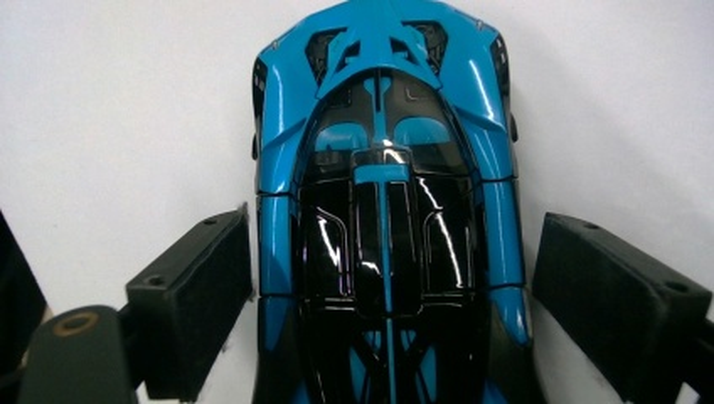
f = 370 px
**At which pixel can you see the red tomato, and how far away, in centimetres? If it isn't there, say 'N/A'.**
N/A

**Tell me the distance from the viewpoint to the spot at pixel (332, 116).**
~9.2 cm

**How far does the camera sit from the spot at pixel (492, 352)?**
~6.9 cm

